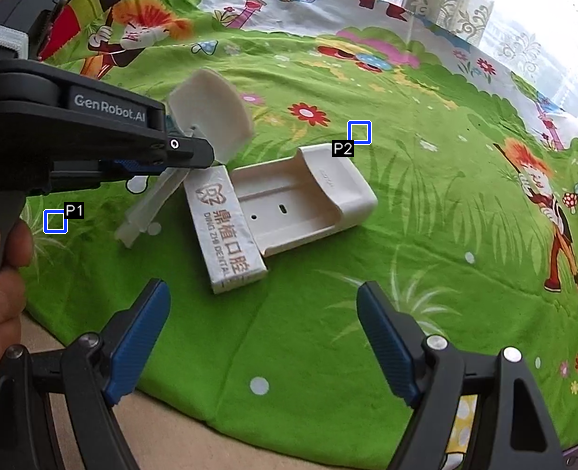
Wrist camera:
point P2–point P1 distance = 26.2 cm.
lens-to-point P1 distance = 15.2 cm.
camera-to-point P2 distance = 24.8 cm.
